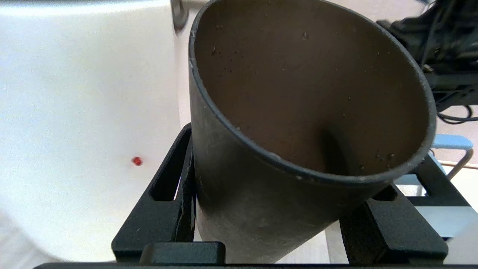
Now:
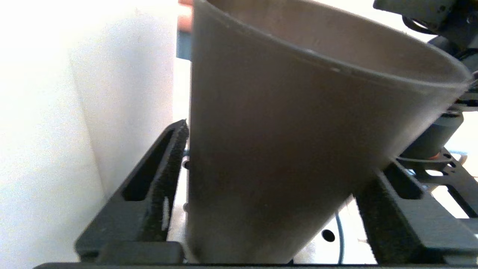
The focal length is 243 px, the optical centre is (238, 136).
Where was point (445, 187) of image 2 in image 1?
[415, 175]
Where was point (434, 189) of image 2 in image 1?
[403, 176]
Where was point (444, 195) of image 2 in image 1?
[411, 181]
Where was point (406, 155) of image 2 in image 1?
hidden
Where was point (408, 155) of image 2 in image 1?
hidden
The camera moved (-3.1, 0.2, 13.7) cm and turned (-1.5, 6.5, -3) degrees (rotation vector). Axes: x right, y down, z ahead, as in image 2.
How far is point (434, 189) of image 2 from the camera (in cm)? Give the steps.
Match in image 1: (403, 176)
Lens distortion: small
Without the rotation = (403, 176) rotated by (1.5, -6.5, 3) degrees = (363, 174)
Shift in x = 363 - 434 = -71 px
Pixels from centre = 363 - 238 = 125 px
Depth = (focal length * move right - pixels from centre * move ahead) / shift = (243 * (-3.1) - 125 * 13.7) / (-71) = (-753.3 - 1712.5) / (-71) = -2465.8 / (-71) = 34.7 cm
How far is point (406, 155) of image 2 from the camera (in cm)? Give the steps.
Match in image 1: hidden, so can't triangulate
Depth ~ 35.6 cm
